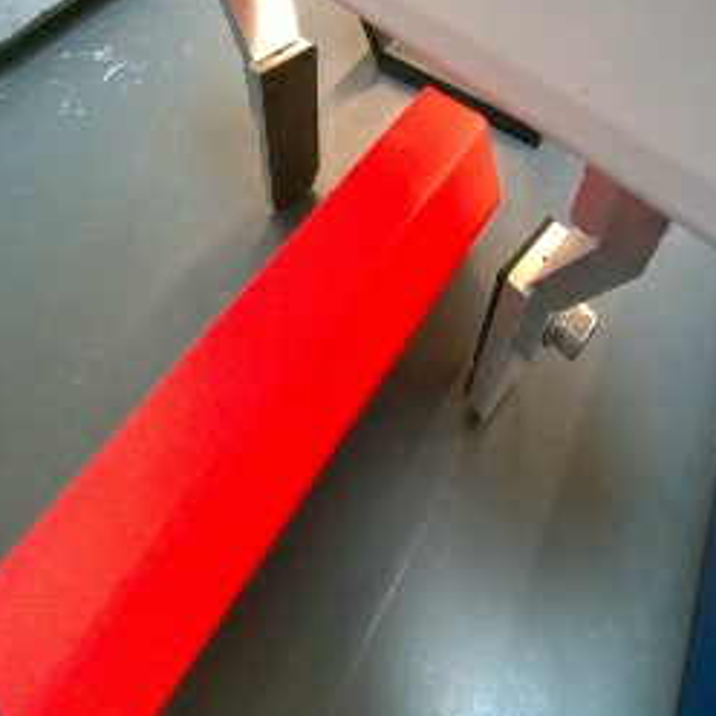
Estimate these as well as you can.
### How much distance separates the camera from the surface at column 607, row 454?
From where the picture was taken, the surface at column 607, row 454 is about 12.8 cm away.

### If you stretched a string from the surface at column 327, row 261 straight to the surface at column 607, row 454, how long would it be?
distance from the surface at column 327, row 261 to the surface at column 607, row 454 is roughly 8.8 cm

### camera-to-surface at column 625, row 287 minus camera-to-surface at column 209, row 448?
Relative to the surface at column 209, row 448, the surface at column 625, row 287 is further back by 6.5 cm.

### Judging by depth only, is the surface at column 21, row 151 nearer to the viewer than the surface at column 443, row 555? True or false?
False

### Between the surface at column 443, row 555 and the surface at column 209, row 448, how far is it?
The direct distance between the surface at column 209, row 448 and the surface at column 443, row 555 works out to 6.3 cm.

